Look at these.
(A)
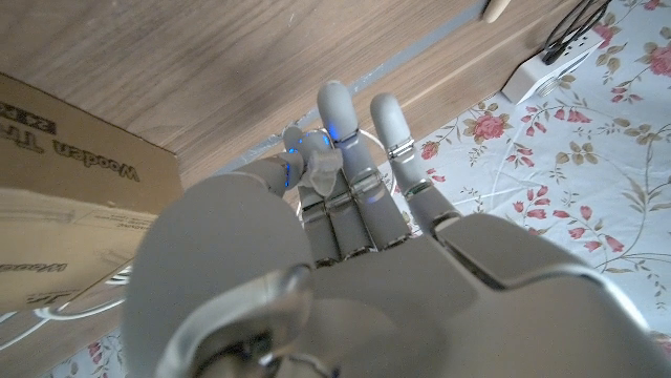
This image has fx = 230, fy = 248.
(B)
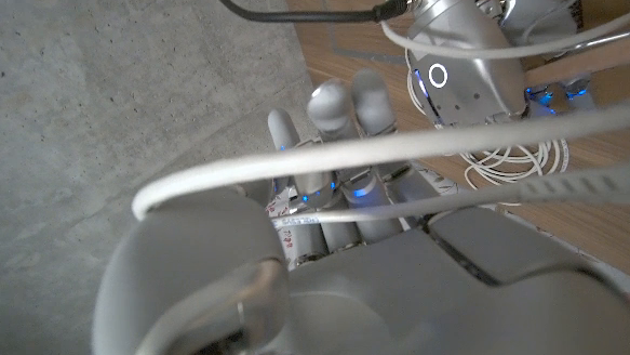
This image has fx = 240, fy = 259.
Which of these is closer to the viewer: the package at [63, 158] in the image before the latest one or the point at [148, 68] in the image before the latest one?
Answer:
Going with the package at [63, 158] in the image before the latest one.
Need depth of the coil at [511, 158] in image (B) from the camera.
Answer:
Its depth is about 43 centimetres.
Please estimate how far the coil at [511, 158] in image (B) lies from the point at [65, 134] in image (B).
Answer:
About 105 centimetres, straight-line.
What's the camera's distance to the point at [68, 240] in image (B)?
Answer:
75 centimetres, roughly.
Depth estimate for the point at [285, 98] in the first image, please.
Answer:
Around 23 centimetres.
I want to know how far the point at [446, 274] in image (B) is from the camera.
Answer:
The depth is 6 centimetres.
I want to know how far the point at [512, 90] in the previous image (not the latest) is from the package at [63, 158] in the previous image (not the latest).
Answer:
Estimated: 66 centimetres.
